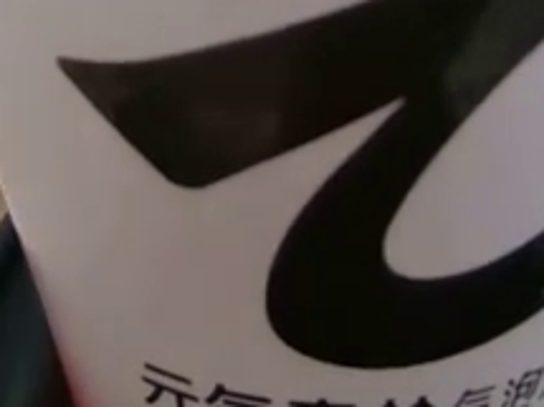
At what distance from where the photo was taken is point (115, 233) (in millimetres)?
64

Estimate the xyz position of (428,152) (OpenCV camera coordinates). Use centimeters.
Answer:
(1.1, -0.3, 5.6)

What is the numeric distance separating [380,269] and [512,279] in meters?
0.011

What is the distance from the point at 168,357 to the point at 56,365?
22 millimetres

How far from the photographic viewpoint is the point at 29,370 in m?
0.085

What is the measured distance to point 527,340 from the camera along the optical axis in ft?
0.232

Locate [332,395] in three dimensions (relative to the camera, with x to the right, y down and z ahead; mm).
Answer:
(5, 17, 71)

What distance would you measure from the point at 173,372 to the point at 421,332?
0.072 feet

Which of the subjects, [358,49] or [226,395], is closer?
[358,49]

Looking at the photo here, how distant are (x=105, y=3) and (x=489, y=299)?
0.037 metres

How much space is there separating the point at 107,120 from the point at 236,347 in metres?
0.023

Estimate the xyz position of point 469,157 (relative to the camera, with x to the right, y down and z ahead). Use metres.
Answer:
(0.013, -0.003, 0.057)

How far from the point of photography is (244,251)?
0.203 ft

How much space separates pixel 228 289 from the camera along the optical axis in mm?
65

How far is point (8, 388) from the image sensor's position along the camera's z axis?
0.085m

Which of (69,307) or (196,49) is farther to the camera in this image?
(69,307)

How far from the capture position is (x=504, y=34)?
0.052 metres

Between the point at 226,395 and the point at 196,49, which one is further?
the point at 226,395

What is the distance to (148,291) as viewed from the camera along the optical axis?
0.067 meters

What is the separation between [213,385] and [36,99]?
0.029m

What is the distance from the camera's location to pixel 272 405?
0.237 ft
